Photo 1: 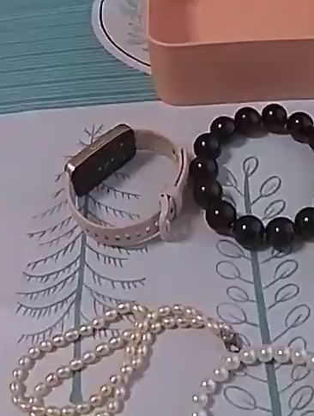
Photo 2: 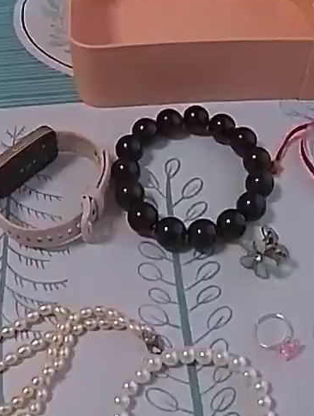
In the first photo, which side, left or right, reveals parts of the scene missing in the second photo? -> left
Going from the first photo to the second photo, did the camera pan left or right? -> right
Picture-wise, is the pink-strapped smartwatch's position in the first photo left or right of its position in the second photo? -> right
